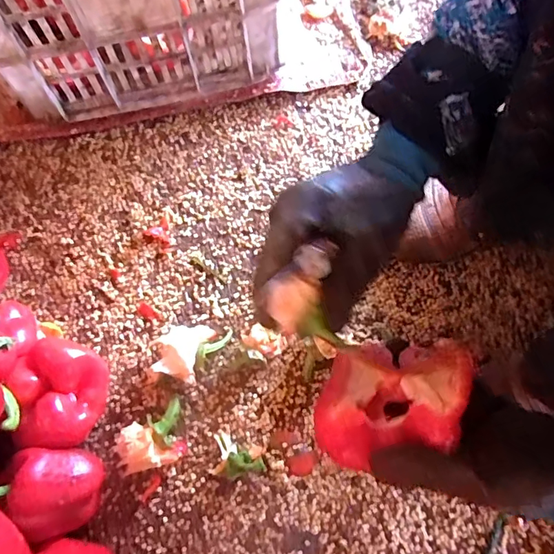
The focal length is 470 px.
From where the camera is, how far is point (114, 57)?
51.3 cm

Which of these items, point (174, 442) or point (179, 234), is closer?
point (174, 442)

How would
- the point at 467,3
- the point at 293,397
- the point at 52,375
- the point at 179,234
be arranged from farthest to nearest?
the point at 179,234
the point at 293,397
the point at 52,375
the point at 467,3

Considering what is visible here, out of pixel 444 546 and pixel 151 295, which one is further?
pixel 151 295

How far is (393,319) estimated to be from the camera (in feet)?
1.60

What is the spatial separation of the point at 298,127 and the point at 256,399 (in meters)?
0.33

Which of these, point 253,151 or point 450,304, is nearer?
point 450,304

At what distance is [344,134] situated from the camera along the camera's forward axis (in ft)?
1.88

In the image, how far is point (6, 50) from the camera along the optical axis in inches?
18.71

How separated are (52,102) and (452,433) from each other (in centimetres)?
54.6

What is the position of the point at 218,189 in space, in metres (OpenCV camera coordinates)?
(-0.070, -0.104, 0.553)

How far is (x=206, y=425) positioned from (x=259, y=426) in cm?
5.1

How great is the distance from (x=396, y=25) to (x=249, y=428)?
1.772ft

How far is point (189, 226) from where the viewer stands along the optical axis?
21.07 inches

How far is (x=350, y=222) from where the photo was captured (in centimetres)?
28.5

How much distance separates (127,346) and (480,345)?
0.36m

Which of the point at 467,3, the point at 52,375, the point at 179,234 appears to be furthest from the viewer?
the point at 179,234

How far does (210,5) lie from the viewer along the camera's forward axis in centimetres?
48.3

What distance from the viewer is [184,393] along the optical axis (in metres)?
0.47

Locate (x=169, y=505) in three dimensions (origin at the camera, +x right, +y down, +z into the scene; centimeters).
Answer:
(-9.9, 21.1, 43.1)

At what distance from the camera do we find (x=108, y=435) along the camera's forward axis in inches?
17.93

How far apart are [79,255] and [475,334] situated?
43.7 cm

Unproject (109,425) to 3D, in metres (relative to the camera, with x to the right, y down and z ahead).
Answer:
(-0.164, 0.146, 0.458)
